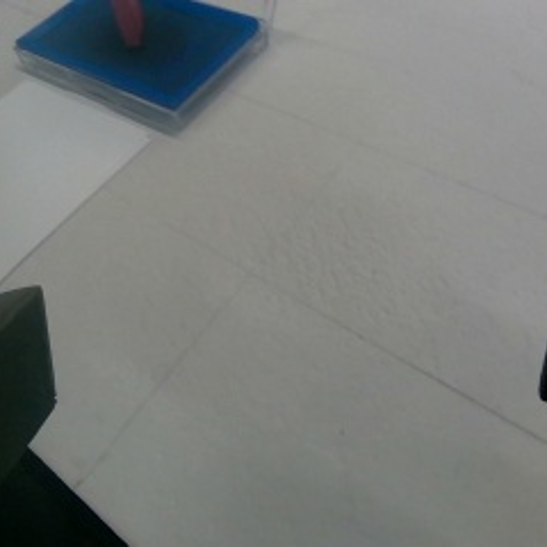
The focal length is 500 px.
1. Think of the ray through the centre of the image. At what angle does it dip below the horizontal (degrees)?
58
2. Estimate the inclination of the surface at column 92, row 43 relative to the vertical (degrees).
90
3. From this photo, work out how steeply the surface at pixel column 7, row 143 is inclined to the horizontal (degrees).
1
